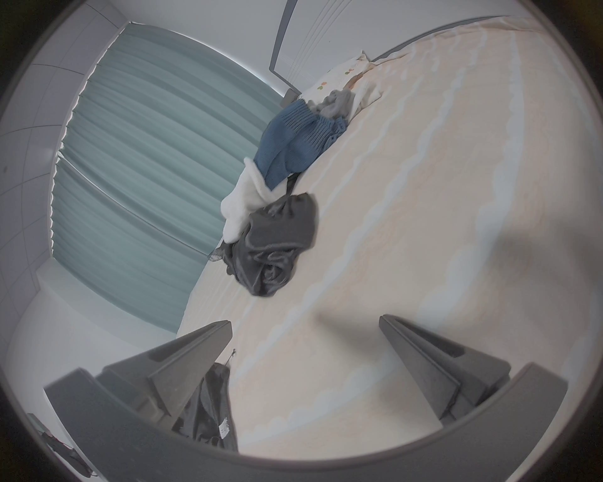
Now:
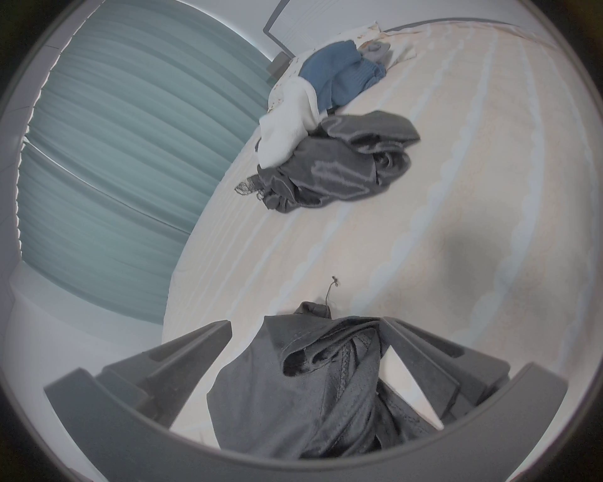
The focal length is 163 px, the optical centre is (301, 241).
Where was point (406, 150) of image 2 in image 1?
[298, 256]
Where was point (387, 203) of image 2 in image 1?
[268, 309]
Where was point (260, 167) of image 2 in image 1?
[224, 241]
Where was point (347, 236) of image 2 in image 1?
[247, 323]
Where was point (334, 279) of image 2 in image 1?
[234, 351]
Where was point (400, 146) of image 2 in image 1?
[285, 257]
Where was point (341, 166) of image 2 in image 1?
[242, 271]
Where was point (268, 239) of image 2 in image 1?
[227, 299]
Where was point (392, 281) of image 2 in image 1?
[249, 370]
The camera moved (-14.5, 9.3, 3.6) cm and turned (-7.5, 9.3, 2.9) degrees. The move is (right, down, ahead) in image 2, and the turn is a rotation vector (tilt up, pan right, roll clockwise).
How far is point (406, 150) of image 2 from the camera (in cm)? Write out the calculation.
In image 1: (298, 256)
Lens distortion: too large to triangulate
Depth by eye ≈ 14.4 cm
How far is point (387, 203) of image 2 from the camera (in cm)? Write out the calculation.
In image 1: (268, 309)
Lens distortion: too large to triangulate
Depth by eye ≈ 14.2 cm
